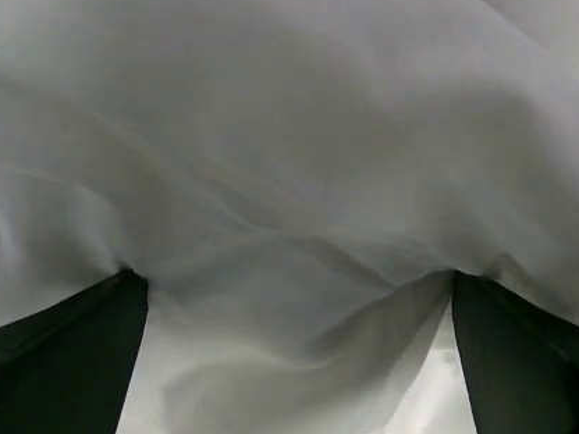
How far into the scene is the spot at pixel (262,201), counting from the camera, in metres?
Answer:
0.114 m
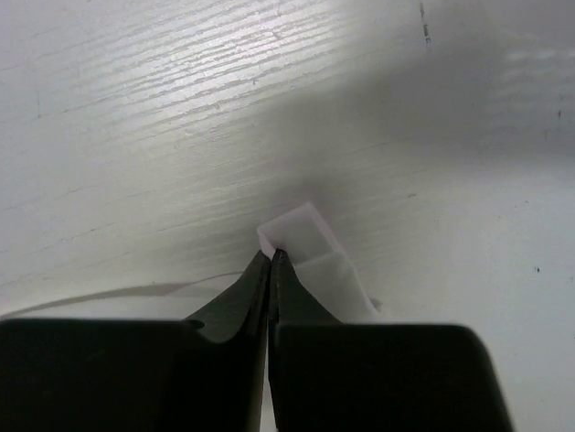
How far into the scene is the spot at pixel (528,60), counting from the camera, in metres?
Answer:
0.129 m
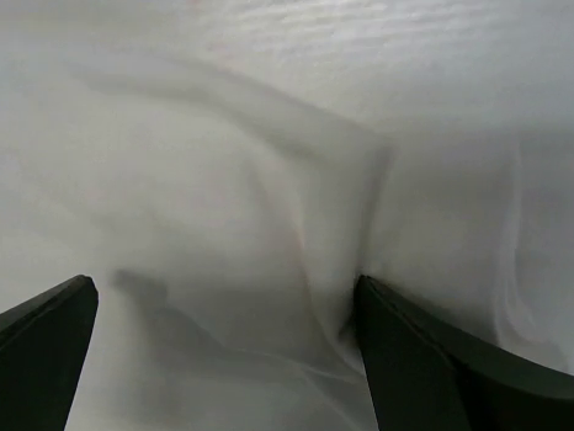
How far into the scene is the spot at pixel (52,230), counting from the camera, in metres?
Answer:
0.166 m
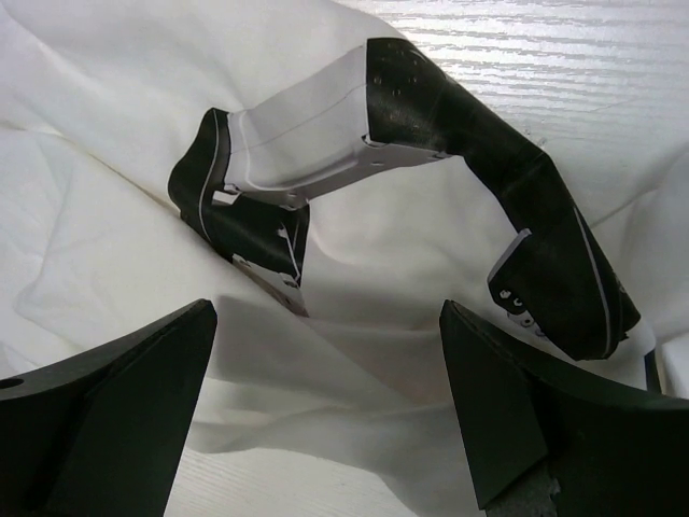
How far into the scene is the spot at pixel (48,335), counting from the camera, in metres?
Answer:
0.238 m
